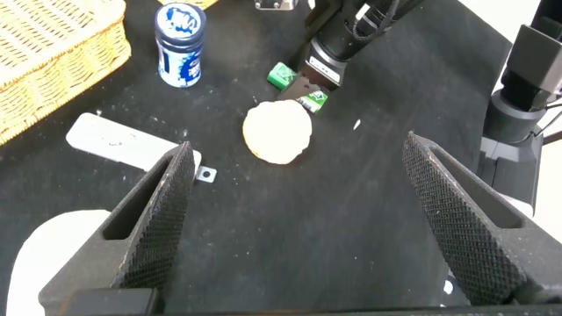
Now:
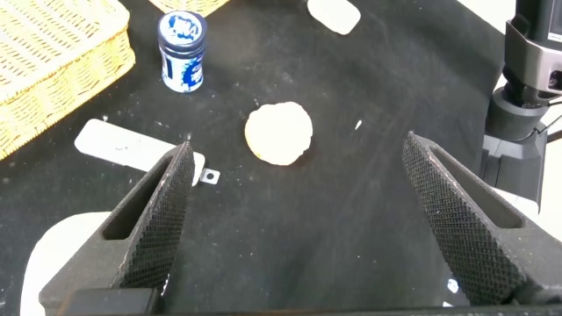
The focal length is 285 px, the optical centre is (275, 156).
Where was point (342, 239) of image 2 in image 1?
[339, 240]
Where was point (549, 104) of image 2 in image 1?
[546, 107]
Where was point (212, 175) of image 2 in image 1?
[208, 174]
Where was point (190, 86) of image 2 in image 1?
[187, 81]
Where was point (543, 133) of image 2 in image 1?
[539, 136]
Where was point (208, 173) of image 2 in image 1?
[204, 171]
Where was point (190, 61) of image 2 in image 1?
[188, 56]
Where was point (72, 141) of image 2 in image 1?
[63, 135]
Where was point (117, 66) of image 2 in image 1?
[111, 58]
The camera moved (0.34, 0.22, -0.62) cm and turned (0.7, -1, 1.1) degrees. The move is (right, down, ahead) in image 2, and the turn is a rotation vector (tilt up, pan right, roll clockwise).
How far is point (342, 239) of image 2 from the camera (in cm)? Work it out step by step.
Match in image 1: (339, 240)
Lens distortion: small
Without the rotation = (339, 240) rotated by (-0.7, 1, -1.1) degrees = (346, 243)
Disparity in x = 346 - 342 = 4 px, too small to triangulate
Depth by eye: about 33.1 cm
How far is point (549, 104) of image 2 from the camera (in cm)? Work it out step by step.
Match in image 1: (546, 107)
Lens distortion: small
Without the rotation = (546, 107) rotated by (-0.7, 1, -1.1) degrees = (554, 104)
Disparity in x = 554 - 549 = 5 px, too small to triangulate
Depth by eye: about 45.8 cm
